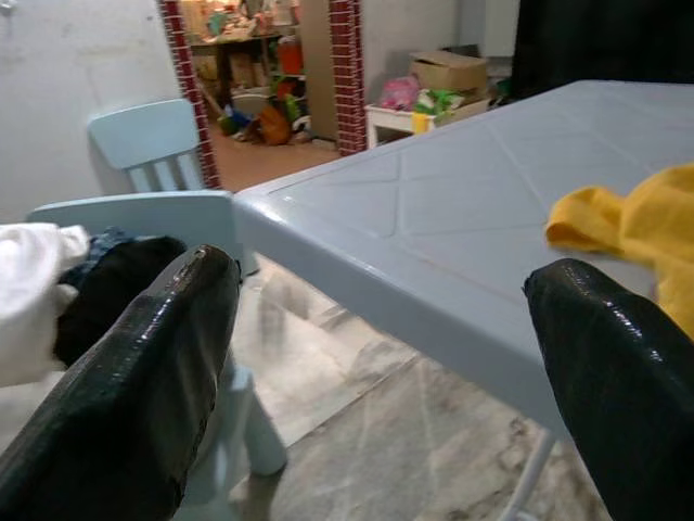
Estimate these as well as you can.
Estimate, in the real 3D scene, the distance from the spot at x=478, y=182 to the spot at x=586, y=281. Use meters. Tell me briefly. Looks like 0.286 metres.
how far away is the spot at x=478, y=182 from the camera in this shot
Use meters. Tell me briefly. Close to 0.356 metres.
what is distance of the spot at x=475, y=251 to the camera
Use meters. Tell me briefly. 0.270 metres, roughly.
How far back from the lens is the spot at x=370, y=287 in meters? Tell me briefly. Estimated at 0.256 metres.
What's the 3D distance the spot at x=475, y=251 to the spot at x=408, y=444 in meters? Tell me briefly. Roughly 0.841 metres.
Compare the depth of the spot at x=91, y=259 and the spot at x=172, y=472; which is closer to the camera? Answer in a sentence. The spot at x=172, y=472 is closer to the camera.
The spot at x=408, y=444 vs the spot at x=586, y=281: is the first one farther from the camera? yes
